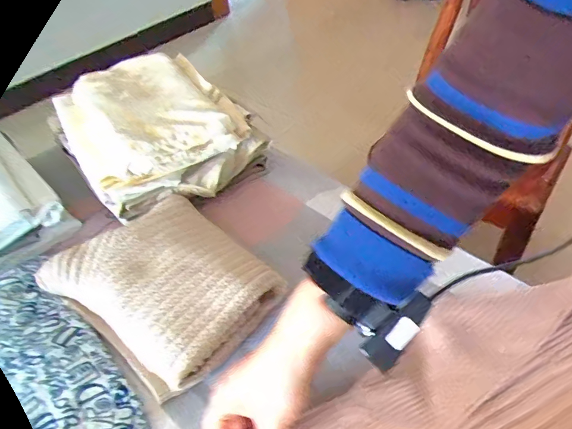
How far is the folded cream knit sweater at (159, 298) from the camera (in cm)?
48.9
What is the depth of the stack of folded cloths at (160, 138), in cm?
65.8
